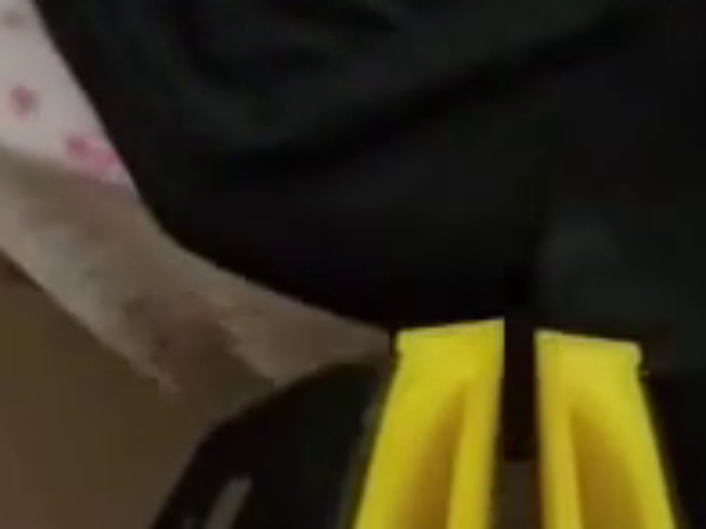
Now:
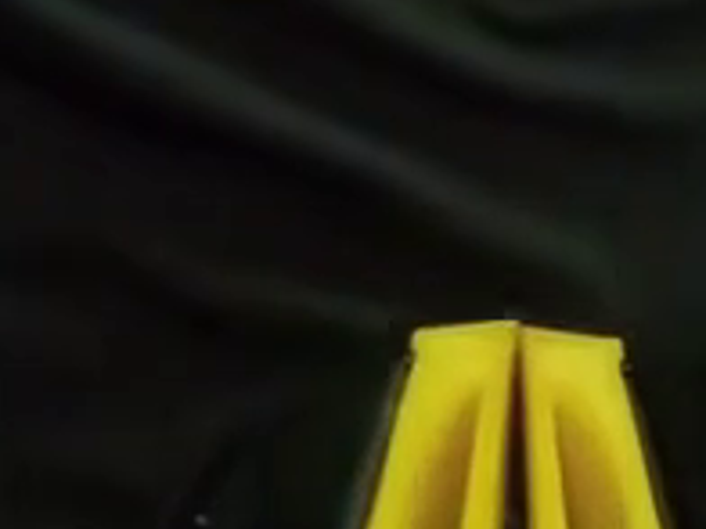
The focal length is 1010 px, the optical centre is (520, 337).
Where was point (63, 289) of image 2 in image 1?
out of view
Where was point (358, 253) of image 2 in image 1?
out of view
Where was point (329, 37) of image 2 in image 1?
out of view
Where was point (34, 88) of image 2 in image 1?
out of view
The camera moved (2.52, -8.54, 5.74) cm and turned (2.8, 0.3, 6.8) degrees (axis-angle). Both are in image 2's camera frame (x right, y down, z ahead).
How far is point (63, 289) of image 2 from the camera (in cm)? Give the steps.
Same point in image 1: out of view, so can't triangulate
Estimated depth: about 18.3 cm
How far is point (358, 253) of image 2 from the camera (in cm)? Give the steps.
Same point in image 1: out of view, so can't triangulate
Estimated depth: about 18.8 cm
